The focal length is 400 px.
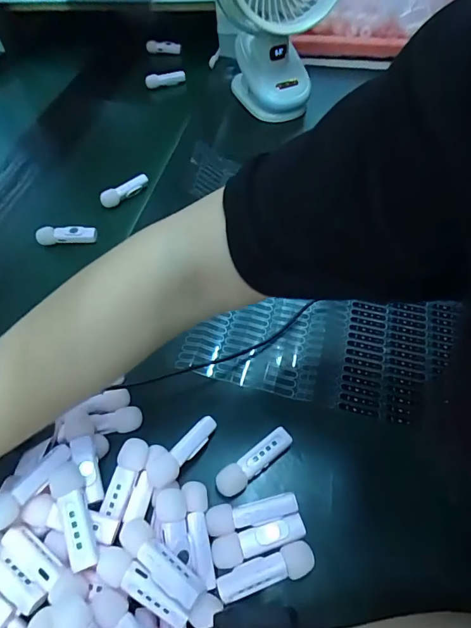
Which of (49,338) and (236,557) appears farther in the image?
(236,557)

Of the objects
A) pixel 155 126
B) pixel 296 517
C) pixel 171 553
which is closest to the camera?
pixel 171 553

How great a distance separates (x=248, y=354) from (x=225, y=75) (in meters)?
0.520

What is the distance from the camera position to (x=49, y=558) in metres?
0.246

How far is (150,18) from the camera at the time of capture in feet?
2.274

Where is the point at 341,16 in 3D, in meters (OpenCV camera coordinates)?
(0.171, -0.479, 0.638)

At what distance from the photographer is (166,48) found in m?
0.726

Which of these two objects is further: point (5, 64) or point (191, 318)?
point (5, 64)

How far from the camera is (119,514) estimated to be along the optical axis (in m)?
0.271

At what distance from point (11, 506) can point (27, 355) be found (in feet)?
0.324

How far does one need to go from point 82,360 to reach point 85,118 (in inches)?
28.58

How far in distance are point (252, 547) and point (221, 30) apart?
0.734m

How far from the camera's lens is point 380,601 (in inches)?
9.99

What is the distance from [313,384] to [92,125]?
0.740 metres

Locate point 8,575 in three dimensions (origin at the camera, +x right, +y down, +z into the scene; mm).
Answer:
(-139, 159, 242)

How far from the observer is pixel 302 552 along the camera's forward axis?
0.862 feet

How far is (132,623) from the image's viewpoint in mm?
229

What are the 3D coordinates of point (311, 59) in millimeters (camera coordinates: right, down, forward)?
(126, -422, 658)

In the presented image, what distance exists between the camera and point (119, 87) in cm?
69.0

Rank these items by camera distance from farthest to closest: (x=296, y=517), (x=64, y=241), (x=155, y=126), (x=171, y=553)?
(x=155, y=126) > (x=64, y=241) > (x=296, y=517) > (x=171, y=553)

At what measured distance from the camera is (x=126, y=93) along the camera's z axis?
27.31 inches

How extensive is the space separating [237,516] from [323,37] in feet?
2.349

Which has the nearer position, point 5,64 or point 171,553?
point 171,553
